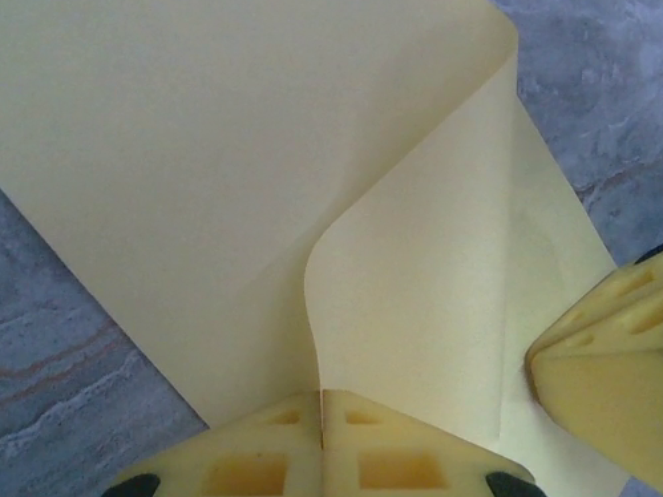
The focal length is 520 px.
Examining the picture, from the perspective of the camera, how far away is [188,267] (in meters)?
0.087

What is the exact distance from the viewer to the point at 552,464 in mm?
126

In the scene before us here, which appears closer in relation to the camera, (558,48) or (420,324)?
(420,324)

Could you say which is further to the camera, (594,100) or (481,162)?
(594,100)

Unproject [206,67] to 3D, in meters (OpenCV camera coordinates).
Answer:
(-0.022, -0.032, 0.088)

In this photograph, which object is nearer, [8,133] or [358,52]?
[8,133]

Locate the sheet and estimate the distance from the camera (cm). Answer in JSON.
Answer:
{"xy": [186, 132], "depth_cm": 8.7}

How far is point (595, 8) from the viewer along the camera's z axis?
13.7cm

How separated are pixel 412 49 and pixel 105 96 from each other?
63 millimetres

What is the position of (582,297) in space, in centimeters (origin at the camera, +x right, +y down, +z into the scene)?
(6.2, 1.2, 13.2)

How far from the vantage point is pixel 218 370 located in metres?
0.089

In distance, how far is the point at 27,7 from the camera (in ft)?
0.248

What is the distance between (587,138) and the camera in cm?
13.4

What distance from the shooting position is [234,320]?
0.090 metres

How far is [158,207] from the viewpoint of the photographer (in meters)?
0.085

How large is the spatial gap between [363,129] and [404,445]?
59 mm

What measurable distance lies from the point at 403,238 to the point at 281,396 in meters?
0.039

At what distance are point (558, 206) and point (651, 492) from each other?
3.22 inches
